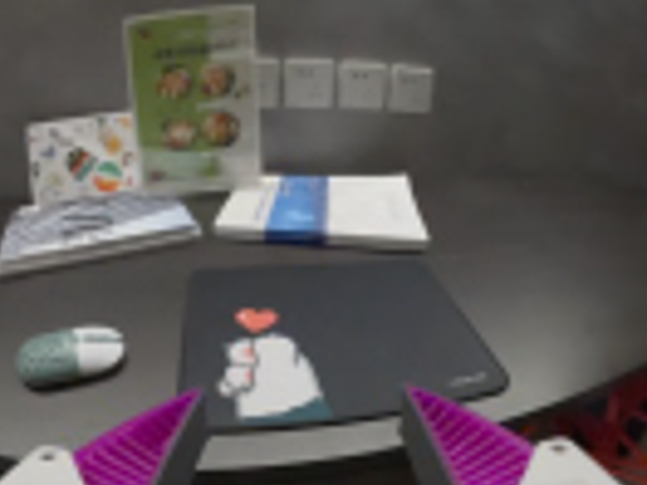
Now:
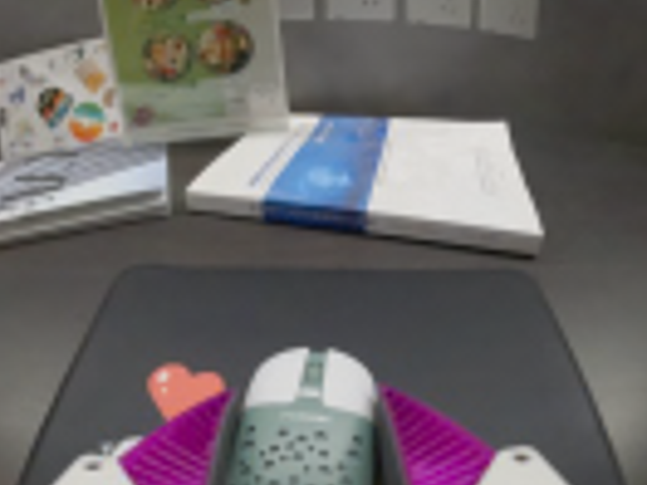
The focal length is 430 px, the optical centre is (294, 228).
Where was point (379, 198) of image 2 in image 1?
[333, 225]
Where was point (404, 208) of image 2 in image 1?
[348, 230]
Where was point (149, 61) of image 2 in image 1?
[165, 135]
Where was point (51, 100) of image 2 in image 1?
[78, 158]
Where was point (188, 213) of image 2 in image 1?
[215, 239]
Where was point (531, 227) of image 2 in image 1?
[420, 236]
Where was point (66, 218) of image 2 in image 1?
[126, 244]
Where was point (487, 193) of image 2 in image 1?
[394, 218]
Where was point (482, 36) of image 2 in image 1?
[391, 115]
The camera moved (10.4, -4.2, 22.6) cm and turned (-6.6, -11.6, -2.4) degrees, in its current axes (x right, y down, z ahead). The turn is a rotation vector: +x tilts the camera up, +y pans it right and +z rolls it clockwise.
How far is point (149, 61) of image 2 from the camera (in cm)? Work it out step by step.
Match in image 1: (165, 135)
Lens distortion: too large to triangulate
Depth ≈ 45.7 cm
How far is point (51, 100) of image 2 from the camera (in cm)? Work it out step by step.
Match in image 1: (78, 158)
Lens distortion: too large to triangulate
Depth ≈ 50.8 cm
